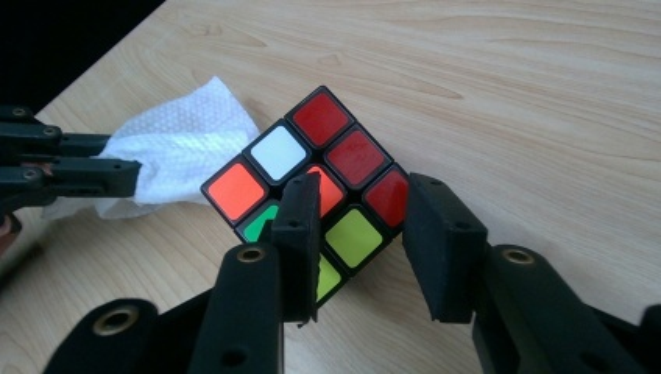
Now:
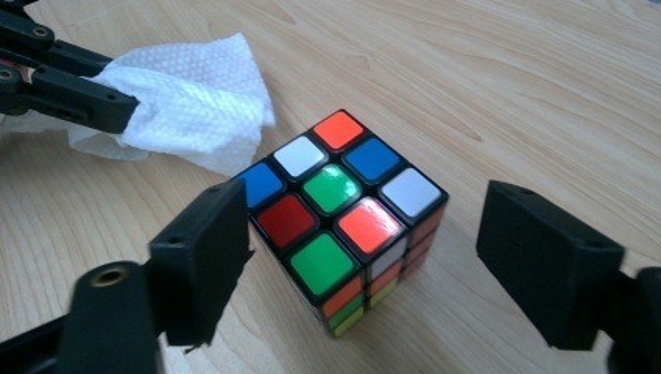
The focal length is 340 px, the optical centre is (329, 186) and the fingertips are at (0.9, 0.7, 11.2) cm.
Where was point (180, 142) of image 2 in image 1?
[183, 189]
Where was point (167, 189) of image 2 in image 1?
[187, 228]
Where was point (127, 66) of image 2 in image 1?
[124, 137]
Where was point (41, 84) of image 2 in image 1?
[60, 174]
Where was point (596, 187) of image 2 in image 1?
[588, 107]
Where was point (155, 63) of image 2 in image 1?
[148, 126]
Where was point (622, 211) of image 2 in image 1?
[621, 122]
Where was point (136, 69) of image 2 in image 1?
[131, 137]
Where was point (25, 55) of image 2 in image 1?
[43, 153]
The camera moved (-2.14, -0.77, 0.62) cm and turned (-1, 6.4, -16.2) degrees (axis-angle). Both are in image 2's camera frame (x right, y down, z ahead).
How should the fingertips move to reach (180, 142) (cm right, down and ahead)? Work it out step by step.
Match in image 1: (183, 189)
Lens distortion: small
Corrected for the turn = (183, 189) rotated by (1, -6.4, 16.2) degrees = (142, 134)
Disparity in x = 142 - 180 = -38 px
Pixels from centre = 142 - 329 = -187 px
Depth = (focal length × move right - pixels from centre × move ahead) / disparity = (340 × (-2.14) - (-187) × 0.62) / (-38) = (-727.6 - (-115.94)) / (-38) = -611.66 / (-38) = 16.1 cm
Right of the camera = (x - centre x) × depth / focal length = (180 - 329) × 16.1 / 340 = -7.1 cm
Down from the camera = (y - centre y) × depth / focal length = (142 - 186) × 16.1 / 340 = -2.1 cm
Offset = (right, down, depth) - fingertips = (-7.1, -2.1, 16.1) - (0.9, 0.7, 11.2) = (-8.0, -2.8, 4.9) cm
If I closed now, would that point be between the fingertips? no
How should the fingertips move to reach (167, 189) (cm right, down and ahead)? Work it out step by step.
Match in image 1: (187, 228)
Lens distortion: small
Corrected for the turn = (187, 228) rotated by (1, -6.4, 16.2) degrees = (135, 175)
Disparity in x = 135 - 167 = -32 px
Pixels from centre = 135 - 329 = -194 px
Depth = (focal length × move right - pixels from centre × move ahead) / disparity = (340 × (-2.14) - (-194) × 0.62) / (-32) = (-727.6 - (-120.28)) / (-32) = -607.32 / (-32) = 19.0 cm
Right of the camera = (x - centre x) × depth / focal length = (167 - 329) × 19.0 / 340 = -9.1 cm
Down from the camera = (y - centre y) × depth / focal length = (189 - 186) × 19.0 / 340 = 0.2 cm
Offset = (right, down, depth) - fingertips = (-9.1, 0.2, 19.0) - (0.9, 0.7, 11.2) = (-10.0, -0.5, 7.8) cm
If I closed now, would that point be between the fingertips? no
